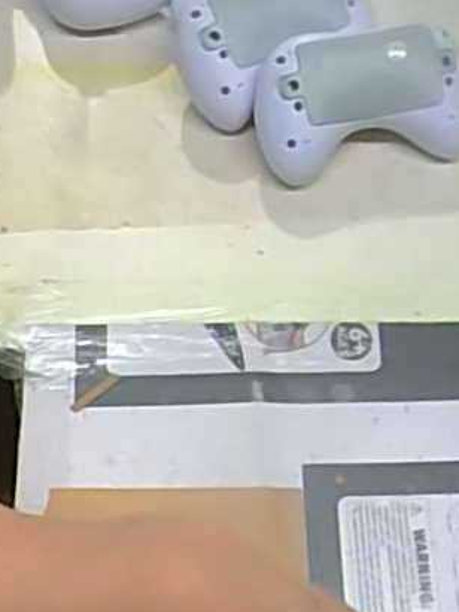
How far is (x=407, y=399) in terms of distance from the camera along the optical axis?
0.42 m

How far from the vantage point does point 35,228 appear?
449mm

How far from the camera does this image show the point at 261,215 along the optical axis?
46.3 cm

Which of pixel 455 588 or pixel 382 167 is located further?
pixel 382 167

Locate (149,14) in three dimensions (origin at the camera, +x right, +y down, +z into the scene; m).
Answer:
(-0.047, -0.172, 0.522)

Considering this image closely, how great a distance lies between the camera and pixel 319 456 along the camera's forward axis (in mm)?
404

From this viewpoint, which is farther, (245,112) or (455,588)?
(245,112)

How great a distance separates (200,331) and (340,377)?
2.74 inches

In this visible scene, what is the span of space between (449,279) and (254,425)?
124 mm

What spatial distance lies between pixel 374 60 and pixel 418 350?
0.15 metres

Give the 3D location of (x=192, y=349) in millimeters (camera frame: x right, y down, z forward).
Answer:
(-17, 20, 421)

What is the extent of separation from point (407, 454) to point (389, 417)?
0.061ft

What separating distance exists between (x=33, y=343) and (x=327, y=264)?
0.15 meters

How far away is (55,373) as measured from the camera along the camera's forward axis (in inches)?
16.37

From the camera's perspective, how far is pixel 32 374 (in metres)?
0.42

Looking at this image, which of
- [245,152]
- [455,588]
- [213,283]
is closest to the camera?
[455,588]

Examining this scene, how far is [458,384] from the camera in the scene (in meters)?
0.42

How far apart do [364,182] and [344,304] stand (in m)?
0.08

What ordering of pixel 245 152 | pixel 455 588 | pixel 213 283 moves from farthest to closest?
pixel 245 152, pixel 213 283, pixel 455 588

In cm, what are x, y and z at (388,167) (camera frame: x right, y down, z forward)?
(8.6, -7.5, 48.7)

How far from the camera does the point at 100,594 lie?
16.6 centimetres

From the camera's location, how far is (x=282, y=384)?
417 millimetres

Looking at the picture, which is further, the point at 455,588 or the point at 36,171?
the point at 36,171
